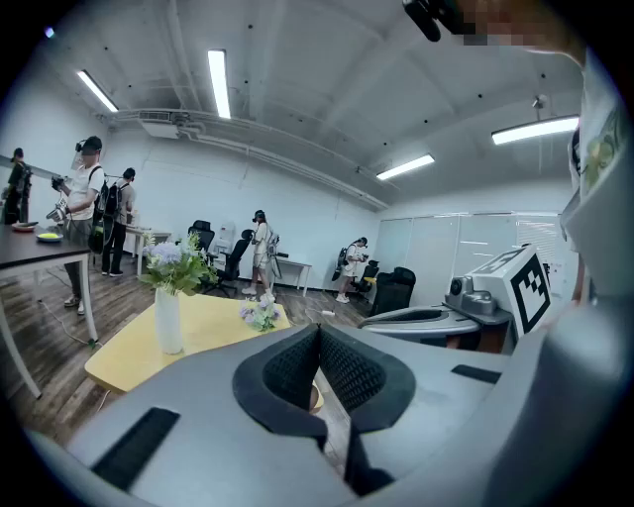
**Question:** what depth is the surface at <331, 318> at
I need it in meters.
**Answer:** About 2.685 m.

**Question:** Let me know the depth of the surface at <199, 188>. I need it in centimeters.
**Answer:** That's 289.0 cm.

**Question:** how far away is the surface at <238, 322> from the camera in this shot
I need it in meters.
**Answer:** Somewhere near 0.577 m.

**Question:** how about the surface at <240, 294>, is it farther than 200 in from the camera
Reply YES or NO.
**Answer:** NO

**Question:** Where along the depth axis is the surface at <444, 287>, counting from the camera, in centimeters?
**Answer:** That's 264.9 cm.

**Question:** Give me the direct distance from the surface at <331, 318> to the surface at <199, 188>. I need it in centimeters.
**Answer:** It's about 411.0 cm.

